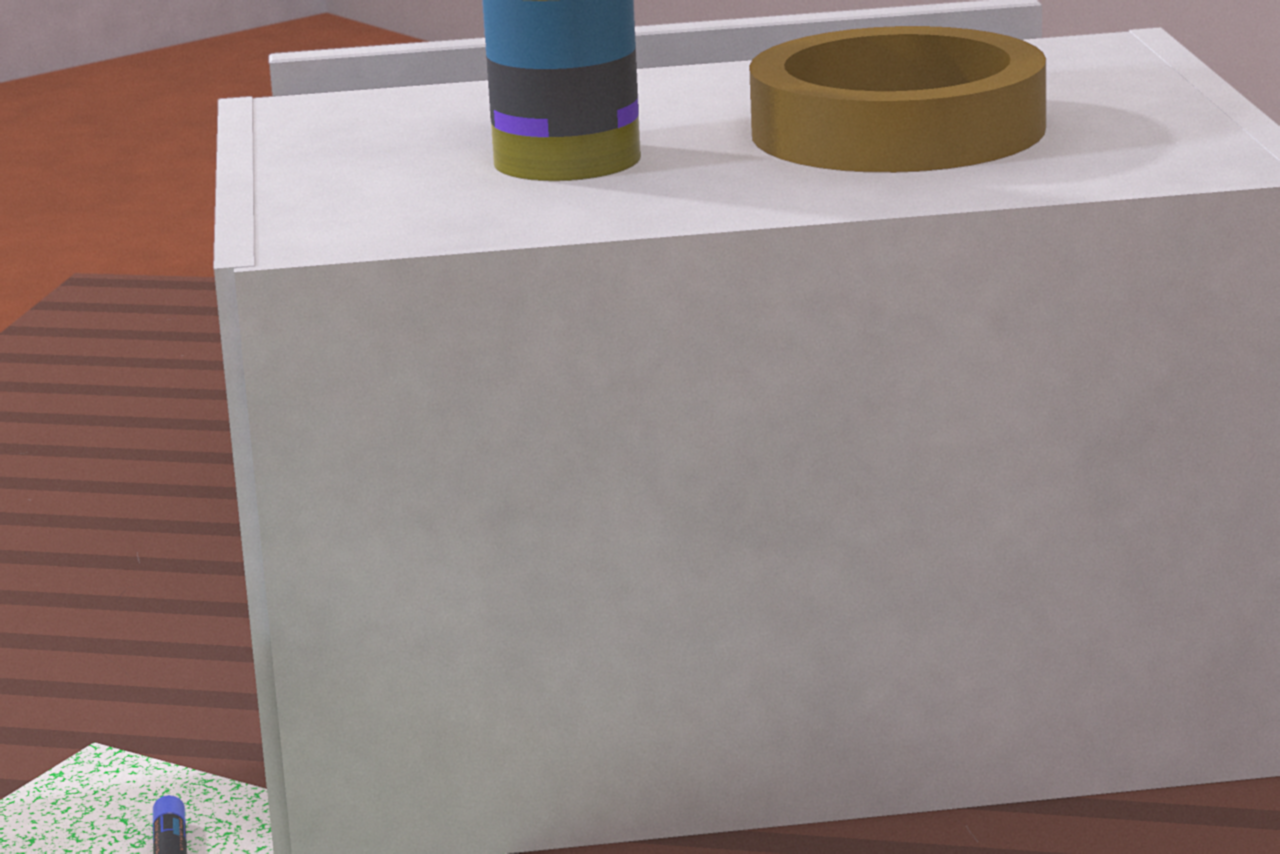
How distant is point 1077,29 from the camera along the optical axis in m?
3.650

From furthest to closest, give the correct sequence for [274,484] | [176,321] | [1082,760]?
1. [176,321]
2. [1082,760]
3. [274,484]

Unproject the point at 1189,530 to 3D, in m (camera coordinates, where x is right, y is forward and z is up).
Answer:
(0.179, 0.999, -0.034)

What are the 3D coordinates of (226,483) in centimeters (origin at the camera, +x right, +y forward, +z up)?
(-17.9, 133.0, -2.4)

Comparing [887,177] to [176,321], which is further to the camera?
[176,321]

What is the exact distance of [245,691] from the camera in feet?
3.726

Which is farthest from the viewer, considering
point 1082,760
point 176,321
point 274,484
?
point 176,321

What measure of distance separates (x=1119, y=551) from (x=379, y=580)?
24.0 cm

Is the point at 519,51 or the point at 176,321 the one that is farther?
the point at 176,321

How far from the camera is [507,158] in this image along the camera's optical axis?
101.0cm

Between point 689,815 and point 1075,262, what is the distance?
222 mm

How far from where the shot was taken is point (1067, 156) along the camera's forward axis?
1002 millimetres

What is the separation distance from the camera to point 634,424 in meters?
0.962

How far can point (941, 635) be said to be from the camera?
1.001m

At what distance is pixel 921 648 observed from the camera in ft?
3.288

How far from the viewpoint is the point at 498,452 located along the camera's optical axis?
0.960 m

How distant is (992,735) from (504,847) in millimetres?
165

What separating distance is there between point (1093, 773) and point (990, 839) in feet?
0.153

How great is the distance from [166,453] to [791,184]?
469 millimetres

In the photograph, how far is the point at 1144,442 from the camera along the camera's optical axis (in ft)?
3.234

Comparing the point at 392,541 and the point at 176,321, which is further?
the point at 176,321

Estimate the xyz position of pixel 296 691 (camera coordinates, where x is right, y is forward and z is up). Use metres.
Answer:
(-0.110, 0.981, -0.085)

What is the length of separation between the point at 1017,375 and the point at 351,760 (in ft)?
0.811
